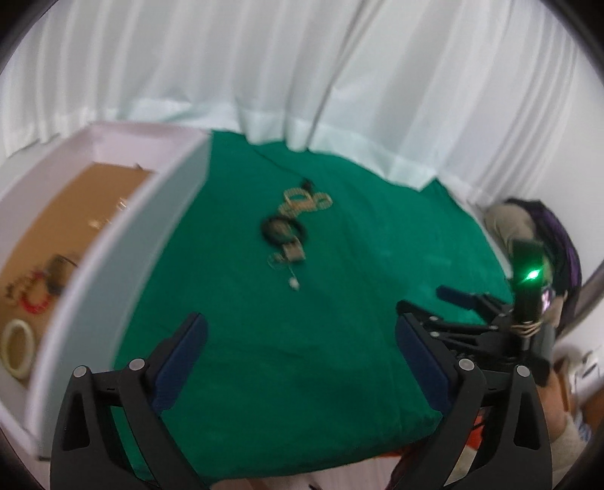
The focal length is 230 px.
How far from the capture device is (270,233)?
34.7cm

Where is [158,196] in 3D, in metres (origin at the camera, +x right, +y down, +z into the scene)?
(-0.159, -0.059, 0.226)

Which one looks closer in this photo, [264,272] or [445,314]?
[264,272]

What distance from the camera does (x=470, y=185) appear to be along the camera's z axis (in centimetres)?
83.5

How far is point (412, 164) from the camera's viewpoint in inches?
25.16

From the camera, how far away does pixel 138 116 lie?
0.464 meters

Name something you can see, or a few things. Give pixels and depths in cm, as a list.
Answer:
- white box [125,245]: 17.4 cm

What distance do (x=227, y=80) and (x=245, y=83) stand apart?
5.5 centimetres

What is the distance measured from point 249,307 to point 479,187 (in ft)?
3.813

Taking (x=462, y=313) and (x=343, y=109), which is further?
(x=343, y=109)

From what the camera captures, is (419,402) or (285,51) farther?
(285,51)

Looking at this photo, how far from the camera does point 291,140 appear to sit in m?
0.591

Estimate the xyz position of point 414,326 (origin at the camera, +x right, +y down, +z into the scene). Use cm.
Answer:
(5.2, 3.5, 9.1)

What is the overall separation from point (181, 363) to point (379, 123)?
712 millimetres

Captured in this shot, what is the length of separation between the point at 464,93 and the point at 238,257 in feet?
2.681

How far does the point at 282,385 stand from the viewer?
0.212 m

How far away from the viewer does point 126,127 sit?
12.10 inches

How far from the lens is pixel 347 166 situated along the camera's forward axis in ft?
2.071
